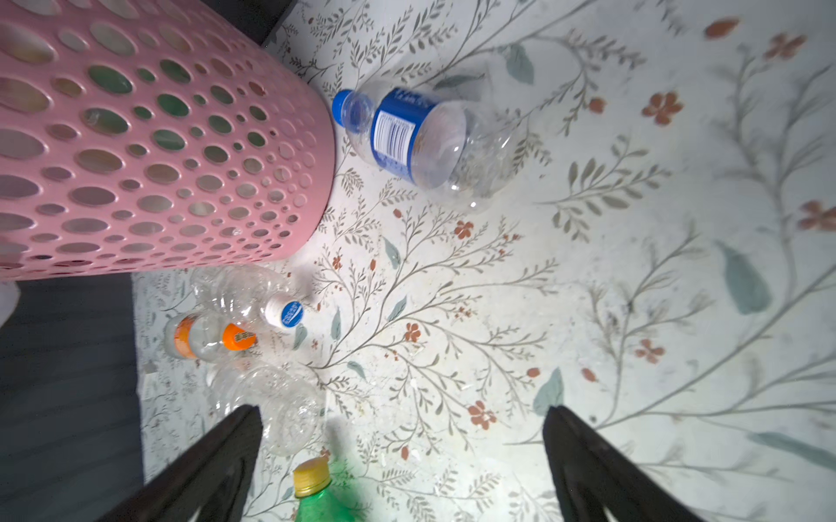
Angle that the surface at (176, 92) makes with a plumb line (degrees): 3
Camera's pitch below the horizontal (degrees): 59
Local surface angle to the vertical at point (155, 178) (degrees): 7
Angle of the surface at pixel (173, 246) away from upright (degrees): 6
